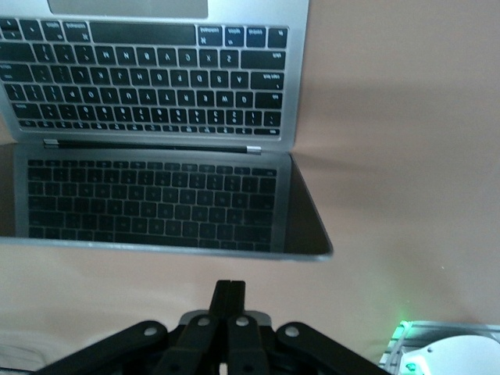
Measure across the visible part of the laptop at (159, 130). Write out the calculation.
Actual size ≈ 29.9 cm
Endpoints: (8, 130), (294, 130)
Size in pixels = 294 - 8 = 286 px
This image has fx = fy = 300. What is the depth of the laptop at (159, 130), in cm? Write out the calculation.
Depth = focal length × actual size / size in pixels = 300 × 29.9 / 286 = 31.4 cm
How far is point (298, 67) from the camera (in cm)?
27.7
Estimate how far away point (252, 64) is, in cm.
27.5
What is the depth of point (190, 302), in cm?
46.4
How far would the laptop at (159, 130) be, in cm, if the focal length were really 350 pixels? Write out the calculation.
Depth = focal length × actual size / size in pixels = 350 × 29.9 / 286 = 36.6 cm
